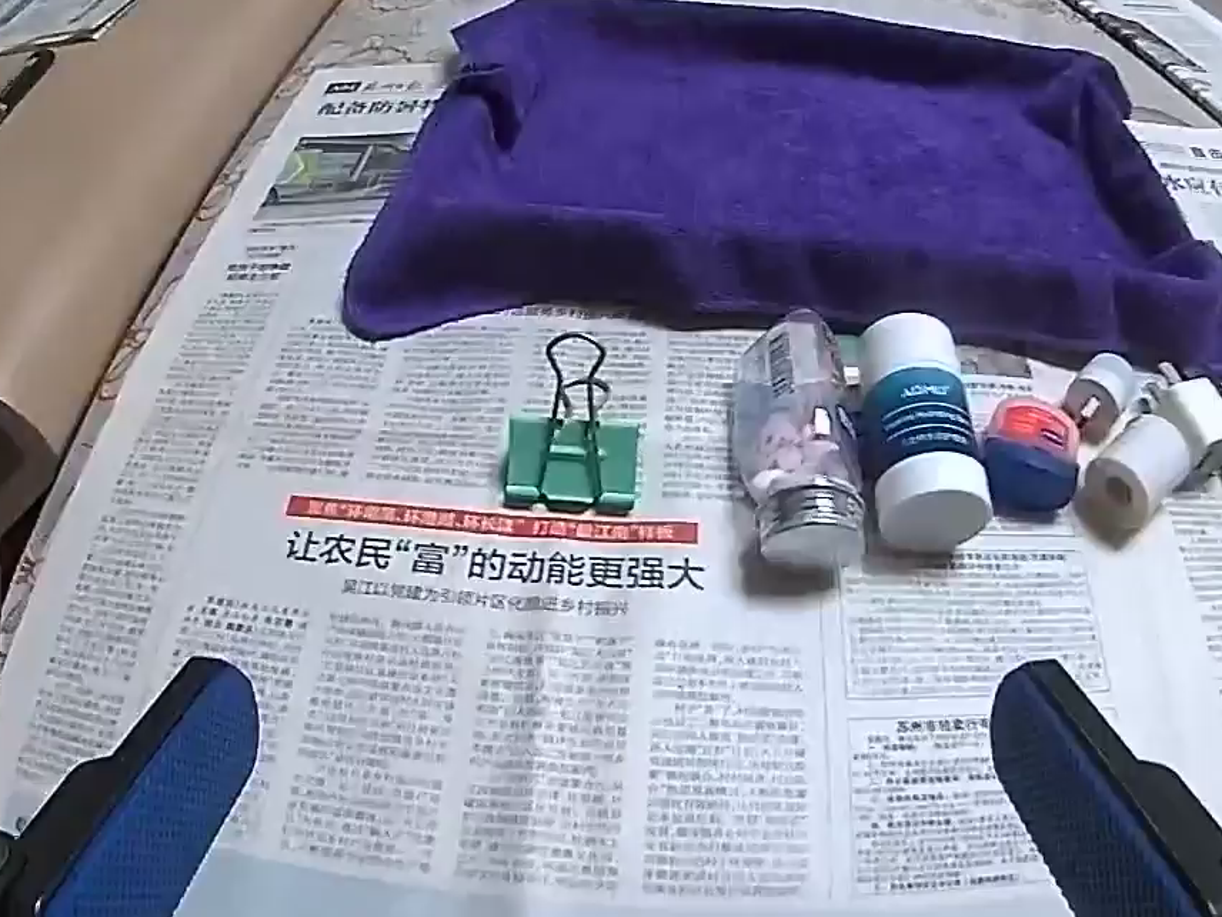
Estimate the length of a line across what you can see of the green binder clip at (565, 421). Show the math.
Actual size: about 3.9 cm
Endpoints: (510, 419), (630, 424)
Size in the image = sqrt((630 - 510)^2 + (424 - 419)^2) = 120 px
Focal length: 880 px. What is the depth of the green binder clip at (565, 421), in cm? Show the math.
Distance = focal length * actual size / size in the image = 880 * 3.9 / 120 = 28.6 cm
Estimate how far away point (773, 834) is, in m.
0.209
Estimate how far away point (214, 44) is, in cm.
41.5
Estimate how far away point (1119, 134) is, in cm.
38.0
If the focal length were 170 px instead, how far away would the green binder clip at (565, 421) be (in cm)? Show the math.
Distance = focal length * actual size / size in the image = 170 * 3.9 / 120 = 5.5 cm
